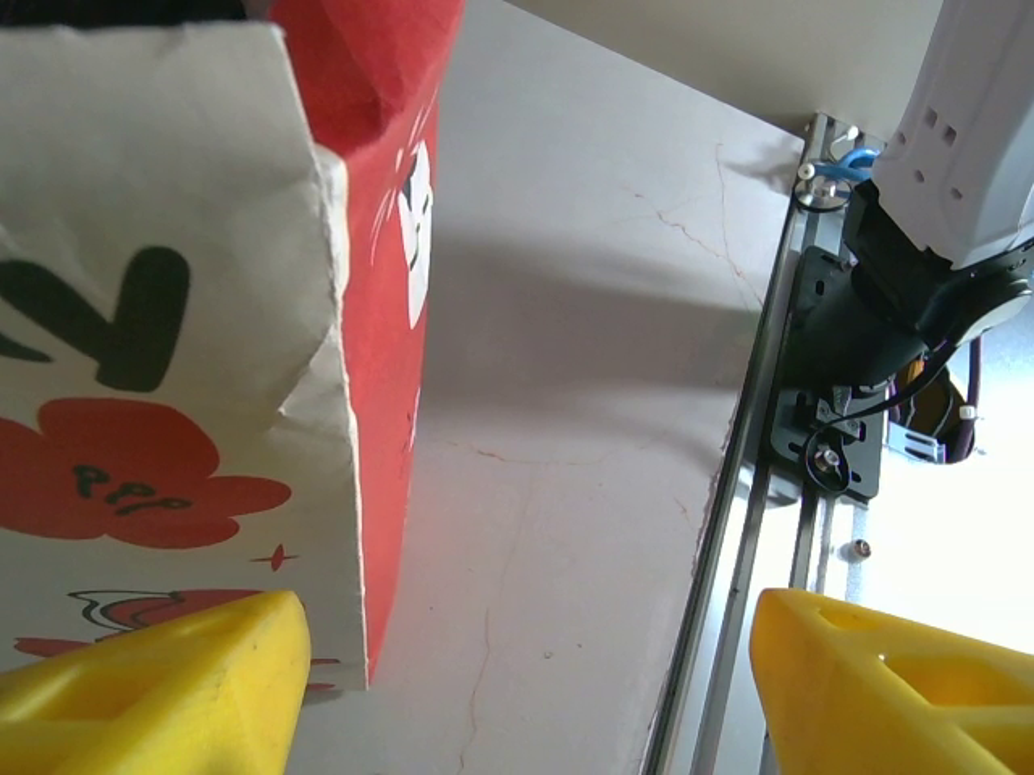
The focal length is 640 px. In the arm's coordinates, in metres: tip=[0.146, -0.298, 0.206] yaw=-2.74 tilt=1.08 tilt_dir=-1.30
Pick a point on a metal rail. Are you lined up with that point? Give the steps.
Metal rail: at (760, 485)
Going straight down, the gripper lands at: (417, 755)
Gap right in the picture ≈ 0.180 m
Gap up in the picture ≈ 0.134 m
Picture right, in the arm's axes = (cos(yaw), sin(yaw)) = (cos(-2.74), sin(-2.74)) = (-0.920, -0.391)
Picture up, in the arm's axes = (-sin(yaw), cos(yaw)) = (0.391, -0.920)
Move = gap right × picture right + gap up × picture up = 0.180 × (-0.920, -0.391) + 0.134 × (0.391, -0.920) = (-0.113, -0.194) m
Goal = tip + move = (0.146, -0.298) + (-0.113, -0.194) = (0.033, -0.492) m
Length of the move = √((-0.113)² + (-0.194)²) = 0.225 m
Lined up (within 0.02 m)? 0.225 ≥ 0.02, so no
